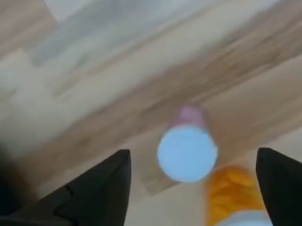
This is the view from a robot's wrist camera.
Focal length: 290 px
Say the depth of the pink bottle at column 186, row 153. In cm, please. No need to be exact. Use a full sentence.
Measured from the camera, the pink bottle at column 186, row 153 is 13 centimeters away.
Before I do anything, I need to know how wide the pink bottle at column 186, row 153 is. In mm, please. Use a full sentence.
For the pink bottle at column 186, row 153, the width is 26 millimeters.
